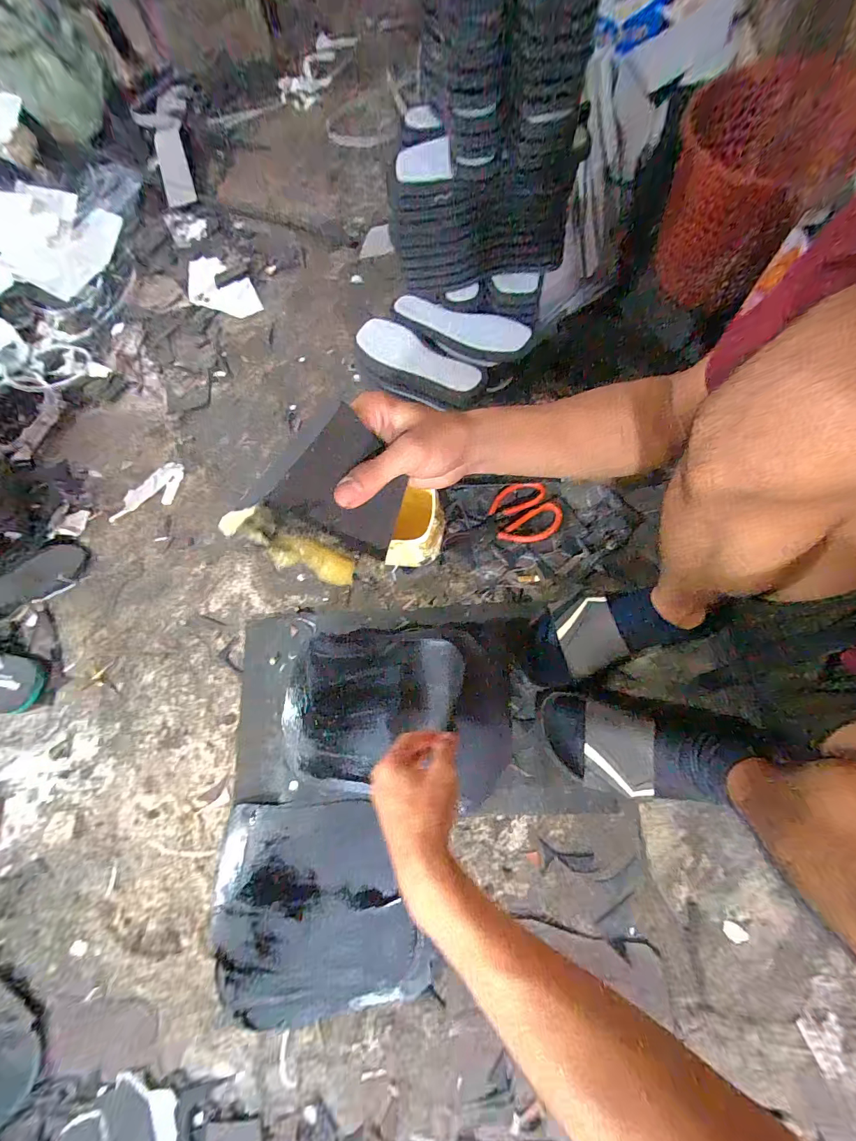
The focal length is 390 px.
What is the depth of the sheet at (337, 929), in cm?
49.2
